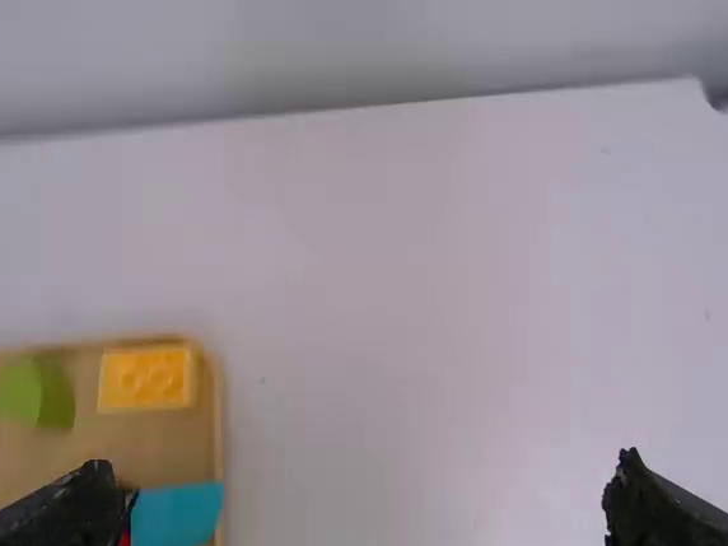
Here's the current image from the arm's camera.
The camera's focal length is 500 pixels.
<question>To pick up the yellow studded brick, how wide is it across (cm)? Digits only.</question>
<answer>3.6</answer>
<question>Longest side of the yellow studded brick — how long (cm)? Digits only.</question>
<answer>5.4</answer>
<question>Which sits closer to the camera, the light-brown wooden parts tray or the blue plastic block, in this frame?</question>
<answer>blue plastic block</answer>
<question>How far does the blue plastic block @ (176, 519) sit from the light-brown wooden parts tray @ (215, 439) (cm)? Digits only.</question>
<answer>4.9</answer>
<question>If I'm looking through this camera, how far away is the yellow studded brick (cm)? Digits only.</question>
<answer>26.7</answer>
